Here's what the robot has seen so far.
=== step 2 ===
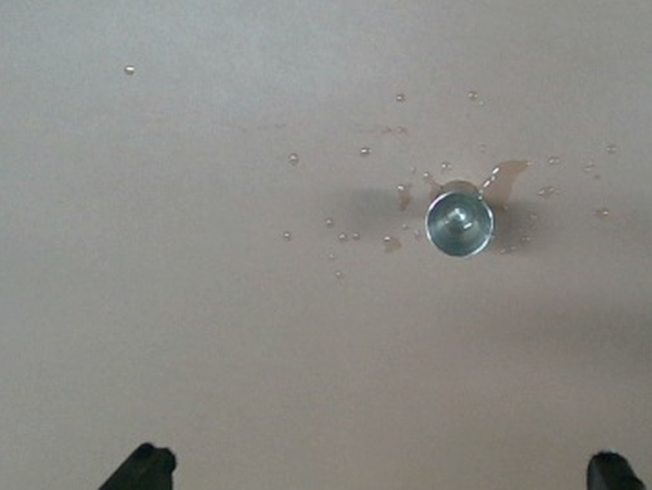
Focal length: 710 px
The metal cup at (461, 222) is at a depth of 506 mm.
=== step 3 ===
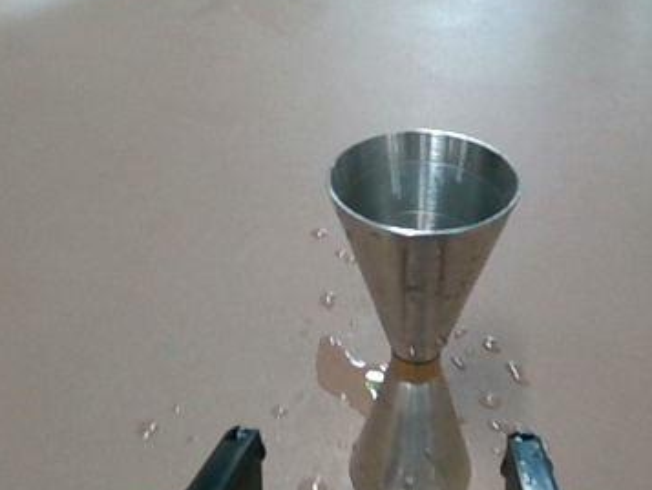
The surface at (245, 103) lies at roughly 477 mm from the camera.
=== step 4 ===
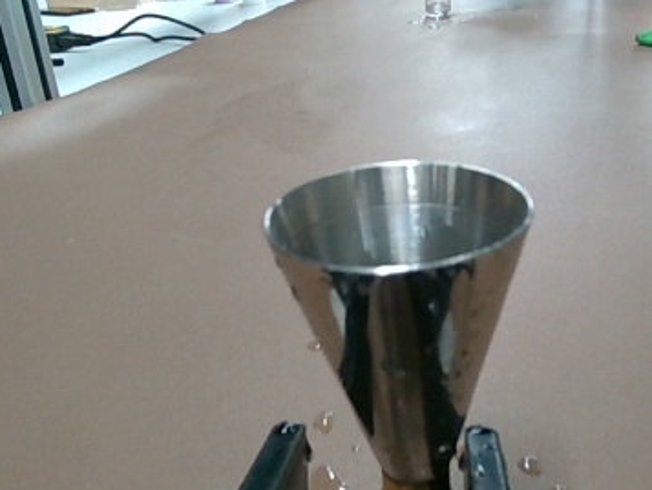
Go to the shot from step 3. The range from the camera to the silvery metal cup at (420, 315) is 179 mm.
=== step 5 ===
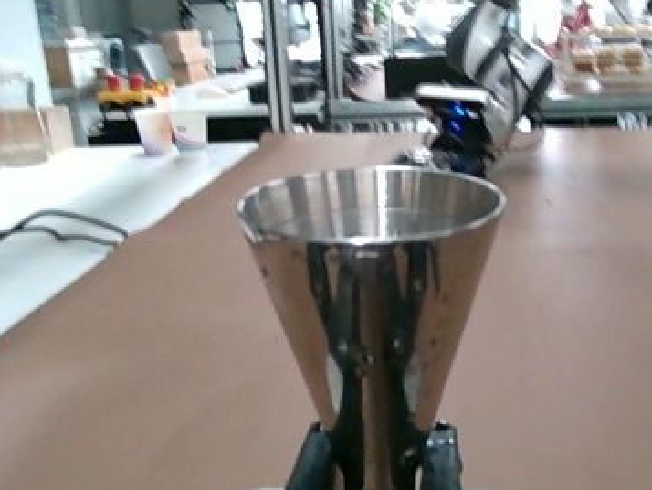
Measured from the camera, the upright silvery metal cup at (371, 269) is 109 mm away.
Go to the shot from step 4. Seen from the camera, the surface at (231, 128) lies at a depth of 628 mm.
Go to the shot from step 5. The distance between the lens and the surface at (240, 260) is 775 mm.
